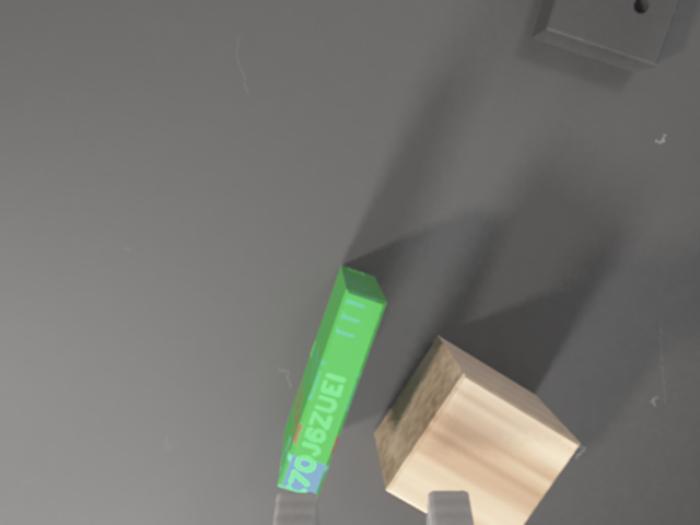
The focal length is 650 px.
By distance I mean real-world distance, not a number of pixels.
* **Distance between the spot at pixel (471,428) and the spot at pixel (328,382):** 1.5in
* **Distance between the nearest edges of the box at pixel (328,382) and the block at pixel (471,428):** 0.6in
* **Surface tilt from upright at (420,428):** 1 degree
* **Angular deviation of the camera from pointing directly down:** 9 degrees
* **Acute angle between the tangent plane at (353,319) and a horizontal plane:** 0 degrees
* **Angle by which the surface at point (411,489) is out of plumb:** 90 degrees
